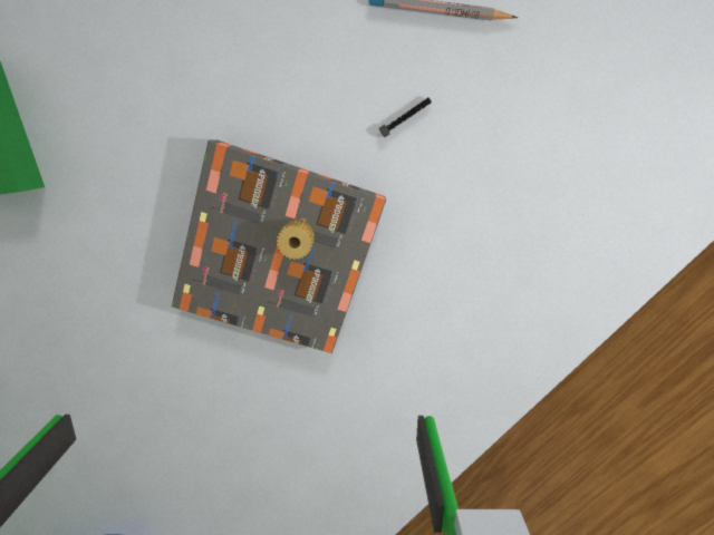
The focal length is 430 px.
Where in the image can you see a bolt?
[404, 117]

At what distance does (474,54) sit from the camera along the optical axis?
281 millimetres

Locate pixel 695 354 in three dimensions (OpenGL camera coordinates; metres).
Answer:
(0.440, -0.114, -0.558)

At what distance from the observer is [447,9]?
0.876 ft

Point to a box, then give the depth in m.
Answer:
[249,259], 0.300 m

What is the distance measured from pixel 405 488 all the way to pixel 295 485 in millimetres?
99

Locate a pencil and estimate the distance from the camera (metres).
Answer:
[444,9], 0.267 metres

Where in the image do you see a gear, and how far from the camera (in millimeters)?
(293, 244), 286 millimeters

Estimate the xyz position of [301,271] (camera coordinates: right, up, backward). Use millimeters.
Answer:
(-39, -3, -303)

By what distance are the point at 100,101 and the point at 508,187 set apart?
0.29 metres

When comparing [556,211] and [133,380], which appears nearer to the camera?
[556,211]

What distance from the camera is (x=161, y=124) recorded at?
29.2 cm

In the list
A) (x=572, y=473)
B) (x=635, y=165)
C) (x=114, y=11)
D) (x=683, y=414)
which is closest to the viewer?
(x=114, y=11)

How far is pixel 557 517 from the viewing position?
0.57 meters

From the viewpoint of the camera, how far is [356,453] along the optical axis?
375 millimetres

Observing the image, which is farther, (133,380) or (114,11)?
(133,380)

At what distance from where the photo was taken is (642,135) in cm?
29.7

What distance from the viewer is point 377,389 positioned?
0.36m

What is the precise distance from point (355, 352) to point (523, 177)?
0.18 m

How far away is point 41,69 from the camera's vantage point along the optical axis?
281 millimetres

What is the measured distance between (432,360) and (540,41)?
24.0cm
